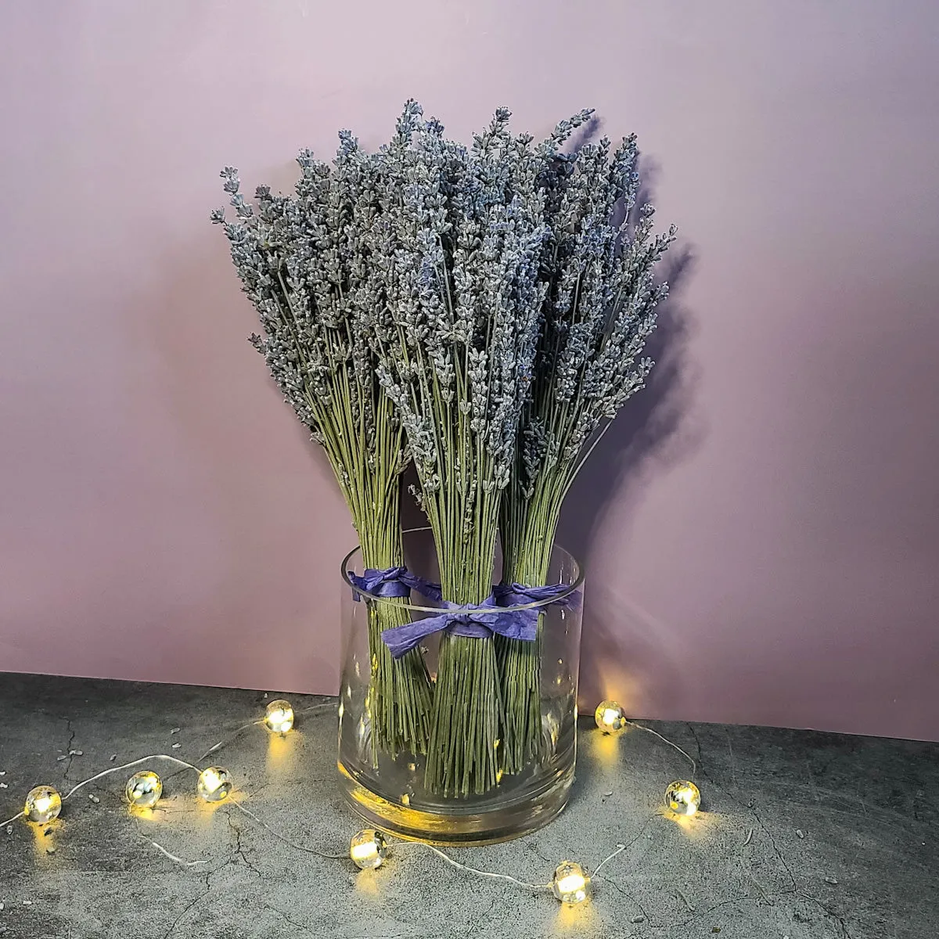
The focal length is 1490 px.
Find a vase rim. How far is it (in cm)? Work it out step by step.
Pixel: (462, 609)
Opposite edges: (343, 579), (581, 587)
Span in pixels = √((581 − 343)² + (587 − 579)²) = 238 px
Actual span ≈ 14.8 cm
Depth = focal length × actual span ÷ span in pixels = 1490 × 14.8 ÷ 238 = 92.7 cm
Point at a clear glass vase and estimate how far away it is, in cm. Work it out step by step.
Pixel: (512, 692)
Opposite edges: (428, 531), (454, 841)
Span in pixels = √((454 − 428)² + (841 − 531)²) = 311 px
Actual span ≈ 19.6 cm
Depth = focal length × actual span ÷ span in pixels = 1490 × 19.6 ÷ 311 = 93.9 cm
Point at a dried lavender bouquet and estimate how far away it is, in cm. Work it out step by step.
Pixel: (459, 383)
Opposite edges: (440, 125), (469, 792)
Span in pixels = √((469 − 440)² + (792 − 125)²) = 668 px
Actual span ≈ 38.9 cm
Depth = focal length × actual span ÷ span in pixels = 1490 × 38.9 ÷ 668 = 86.8 cm
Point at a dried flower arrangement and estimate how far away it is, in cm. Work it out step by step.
Pixel: (457, 383)
Opposite edges: (433, 120), (462, 792)
Span in pixels = √((462 − 433)² + (792 − 120)²) = 673 px
Actual span ≈ 40.7 cm
Depth = focal length × actual span ÷ span in pixels = 1490 × 40.7 ÷ 673 = 90.1 cm
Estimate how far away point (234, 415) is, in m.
1.033
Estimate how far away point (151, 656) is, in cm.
109.5
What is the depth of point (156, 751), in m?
1.020
